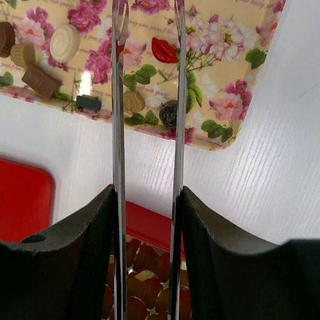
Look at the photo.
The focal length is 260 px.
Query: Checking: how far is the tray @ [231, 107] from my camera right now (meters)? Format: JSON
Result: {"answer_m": 0.268}
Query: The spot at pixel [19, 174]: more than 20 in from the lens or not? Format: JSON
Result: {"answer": false}
